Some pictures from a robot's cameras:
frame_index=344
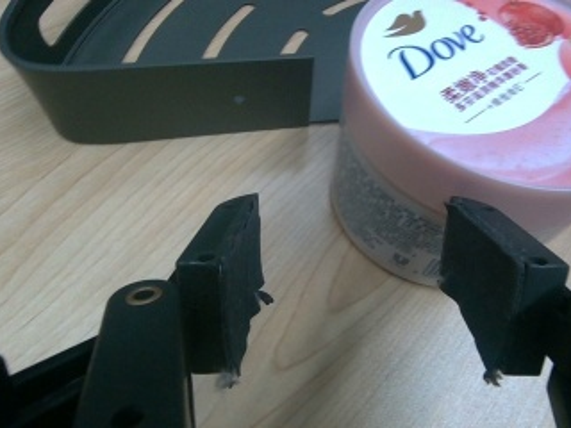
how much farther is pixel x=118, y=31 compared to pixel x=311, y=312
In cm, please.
8.1
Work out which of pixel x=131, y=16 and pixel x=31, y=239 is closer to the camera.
pixel x=31, y=239
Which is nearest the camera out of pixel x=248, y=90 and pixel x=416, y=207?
pixel x=416, y=207
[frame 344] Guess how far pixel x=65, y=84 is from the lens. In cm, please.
15.6
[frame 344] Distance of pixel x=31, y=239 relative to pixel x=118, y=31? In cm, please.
13.0
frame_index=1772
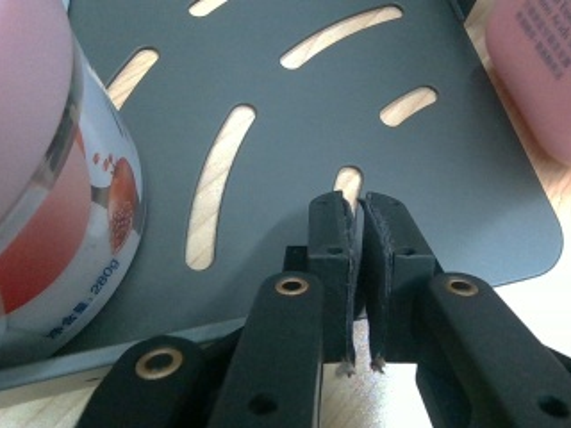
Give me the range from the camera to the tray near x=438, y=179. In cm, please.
12.3
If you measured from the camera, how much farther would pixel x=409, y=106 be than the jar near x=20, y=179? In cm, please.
7.5
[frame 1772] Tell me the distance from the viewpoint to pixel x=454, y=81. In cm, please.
13.8
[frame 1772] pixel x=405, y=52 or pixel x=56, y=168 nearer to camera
pixel x=56, y=168
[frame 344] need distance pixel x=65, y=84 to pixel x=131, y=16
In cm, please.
10.0
